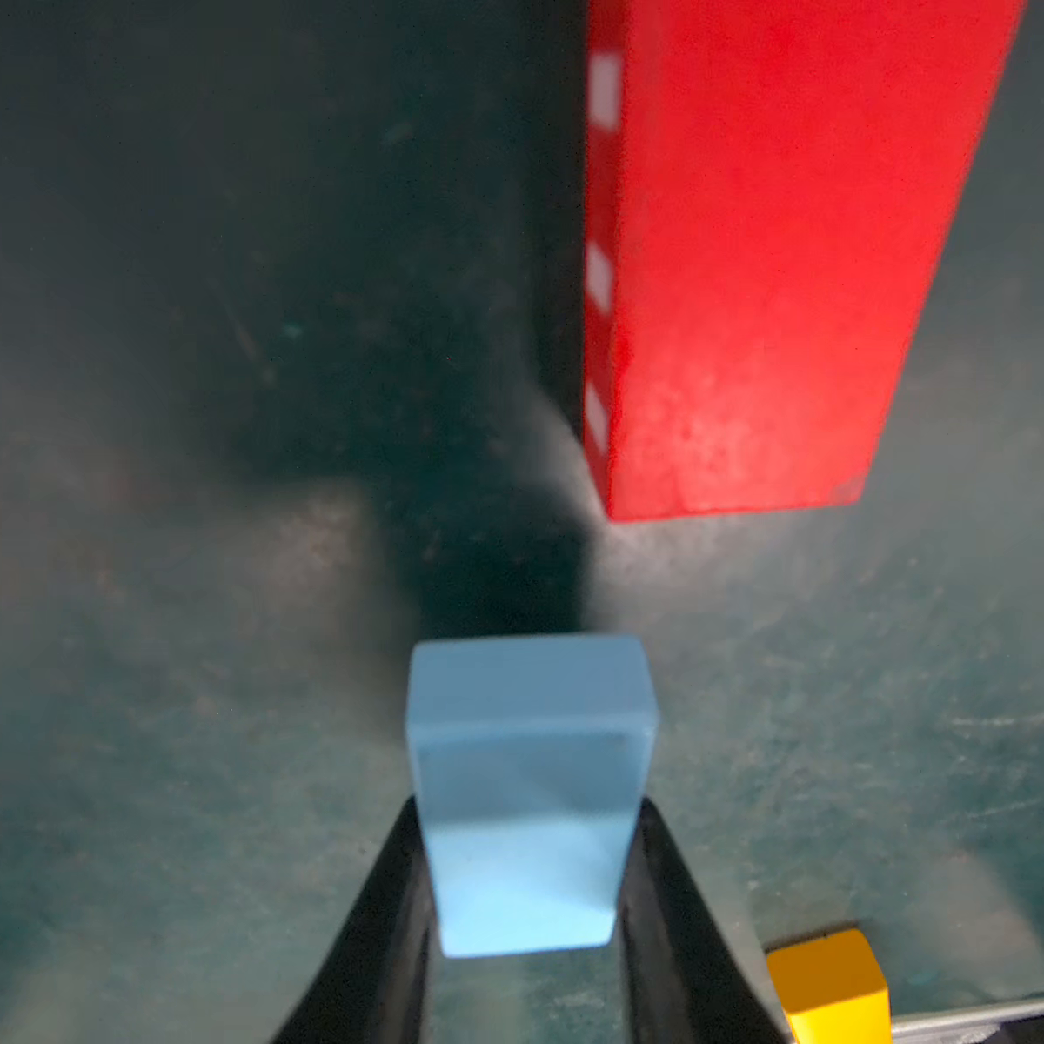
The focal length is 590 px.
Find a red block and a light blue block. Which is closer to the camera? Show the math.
Red block: pixel (783, 124), depth: about 4.1 cm
Light blue block: pixel (533, 715), depth: about 6.7 cm
Comparison: 4.1 < 6.7
Closer to the camera: red block
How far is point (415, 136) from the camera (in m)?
0.051
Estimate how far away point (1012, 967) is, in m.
0.202
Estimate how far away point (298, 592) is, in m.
0.078
